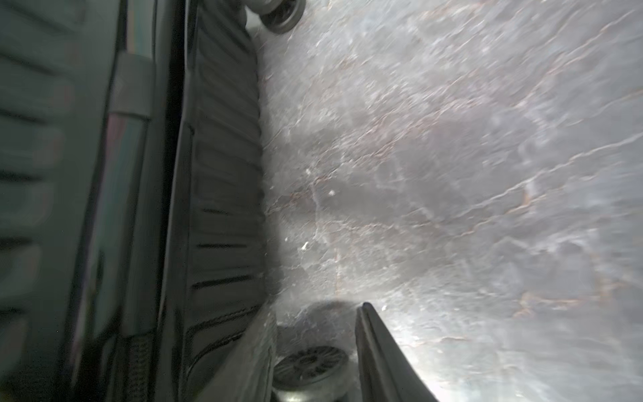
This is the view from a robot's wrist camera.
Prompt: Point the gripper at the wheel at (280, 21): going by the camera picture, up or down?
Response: up

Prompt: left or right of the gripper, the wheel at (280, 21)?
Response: left

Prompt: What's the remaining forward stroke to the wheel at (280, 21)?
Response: 22.3 centimeters

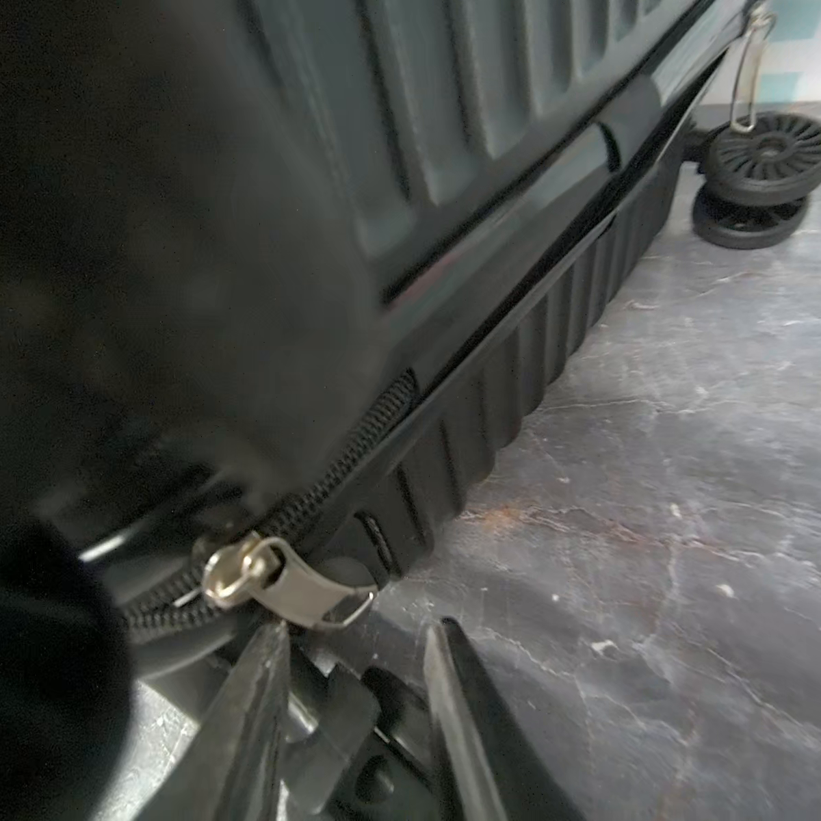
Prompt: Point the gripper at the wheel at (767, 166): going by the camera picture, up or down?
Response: up

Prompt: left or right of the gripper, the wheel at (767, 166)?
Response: right

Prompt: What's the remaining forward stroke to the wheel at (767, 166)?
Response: 21.0 centimeters

